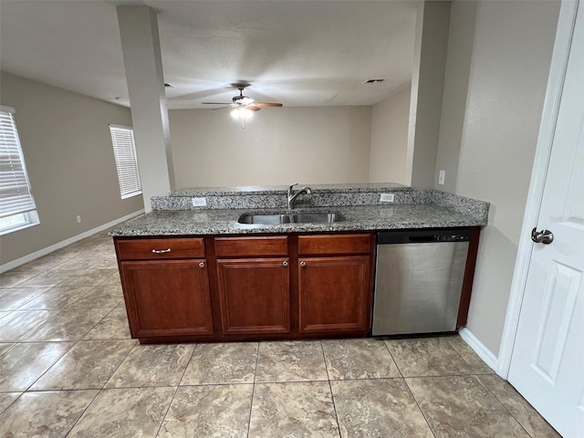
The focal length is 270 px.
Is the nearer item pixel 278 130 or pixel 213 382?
pixel 213 382

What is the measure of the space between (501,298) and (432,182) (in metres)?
1.00

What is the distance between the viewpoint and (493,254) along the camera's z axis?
65.9 inches

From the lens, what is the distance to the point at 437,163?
7.25ft

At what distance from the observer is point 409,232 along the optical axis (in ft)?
5.69

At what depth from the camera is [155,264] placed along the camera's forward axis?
1.77 metres

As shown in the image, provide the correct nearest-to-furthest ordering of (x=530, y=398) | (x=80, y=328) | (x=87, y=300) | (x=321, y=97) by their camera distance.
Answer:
(x=530, y=398), (x=80, y=328), (x=87, y=300), (x=321, y=97)

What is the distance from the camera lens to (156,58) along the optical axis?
204 centimetres

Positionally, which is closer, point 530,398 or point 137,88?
point 530,398

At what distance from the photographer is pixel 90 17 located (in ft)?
6.82

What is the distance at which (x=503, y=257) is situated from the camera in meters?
1.60

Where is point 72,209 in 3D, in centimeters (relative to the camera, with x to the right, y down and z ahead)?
(-353, -15, 439)

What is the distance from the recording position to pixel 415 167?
2230 millimetres

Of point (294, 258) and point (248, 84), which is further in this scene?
point (248, 84)

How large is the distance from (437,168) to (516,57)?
2.91ft

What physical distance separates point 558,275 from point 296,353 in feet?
4.93

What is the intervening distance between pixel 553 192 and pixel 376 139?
17.0 ft

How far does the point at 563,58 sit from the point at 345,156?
541 cm

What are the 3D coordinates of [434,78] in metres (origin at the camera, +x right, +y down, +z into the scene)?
(1.09, -1.06, 2.08)

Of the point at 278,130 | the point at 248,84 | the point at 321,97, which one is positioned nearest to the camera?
the point at 248,84

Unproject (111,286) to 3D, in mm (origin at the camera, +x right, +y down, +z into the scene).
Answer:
(-1911, 711, 2896)

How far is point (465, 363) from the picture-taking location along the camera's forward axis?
1735 mm

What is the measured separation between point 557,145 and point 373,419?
1574mm
